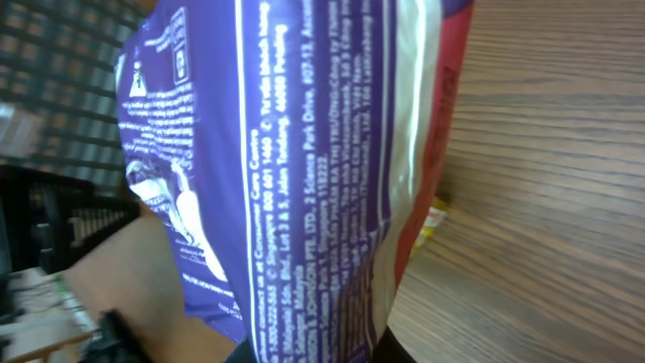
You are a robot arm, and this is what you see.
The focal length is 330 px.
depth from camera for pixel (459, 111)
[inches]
11.4in

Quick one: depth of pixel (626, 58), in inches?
9.1in

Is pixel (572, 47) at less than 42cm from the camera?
yes

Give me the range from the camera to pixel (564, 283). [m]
0.232m

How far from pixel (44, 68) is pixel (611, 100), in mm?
586mm

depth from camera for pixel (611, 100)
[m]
0.232m

